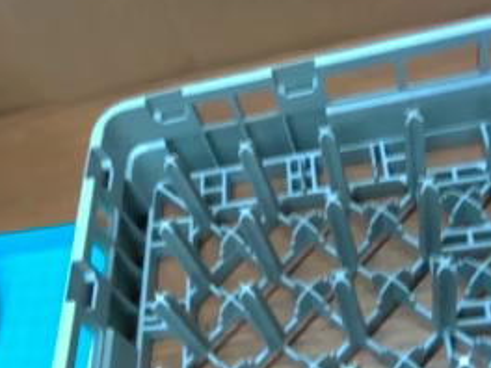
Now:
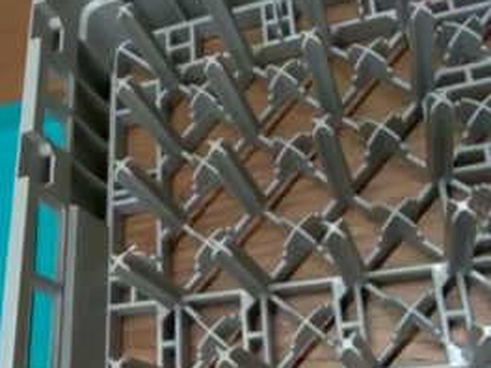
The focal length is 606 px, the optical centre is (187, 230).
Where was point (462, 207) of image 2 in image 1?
[463, 362]
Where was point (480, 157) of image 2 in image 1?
[481, 311]
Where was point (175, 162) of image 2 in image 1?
[203, 294]
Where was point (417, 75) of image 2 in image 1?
[425, 238]
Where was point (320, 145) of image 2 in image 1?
[338, 294]
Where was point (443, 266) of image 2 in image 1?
out of view
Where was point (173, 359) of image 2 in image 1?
out of view
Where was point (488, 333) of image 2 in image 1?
out of view
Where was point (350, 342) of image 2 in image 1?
out of view
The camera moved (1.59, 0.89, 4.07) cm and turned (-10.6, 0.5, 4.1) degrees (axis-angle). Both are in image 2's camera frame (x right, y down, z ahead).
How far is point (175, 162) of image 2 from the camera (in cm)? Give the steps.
Match in image 1: (203, 294)
Lens distortion: small
Without the rotation = (203, 294) rotated by (10.6, -0.5, -4.1) degrees = (198, 181)
Disparity in x = 198 - 175 = 23 px
Pixels from centre = 198 - 187 = 11 px
Depth = (focal length * move right - pixels from centre * move ahead) / disparity = (606 * 1.59 - 11 * 4.07) / 23 = (963.54 - 44.77) / 23 = 918.77 / 23 = 39.9 cm
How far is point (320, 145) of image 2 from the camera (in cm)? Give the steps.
Match in image 1: (338, 294)
Lens distortion: small
Without the rotation = (338, 294) rotated by (10.6, -0.5, -4.1) degrees = (332, 171)
Disparity in y = 171 - 145 = 26 px
Pixels from centre = 171 - 230 = -59 px
Depth = (focal length * move down - pixels from centre * move ahead) / disparity = (606 * 0.89 - (-59) * 4.07) / 26 = (539.34 - (-240.13)) / 26 = 779.47 / 26 = 30.0 cm
